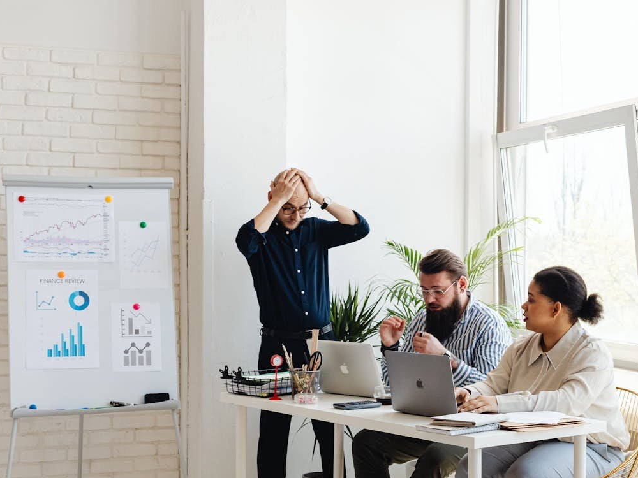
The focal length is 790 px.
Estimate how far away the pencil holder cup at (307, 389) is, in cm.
315.4
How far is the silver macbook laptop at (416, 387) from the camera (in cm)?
278.1
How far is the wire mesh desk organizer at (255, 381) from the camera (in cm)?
326.0
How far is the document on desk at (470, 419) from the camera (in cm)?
260.5
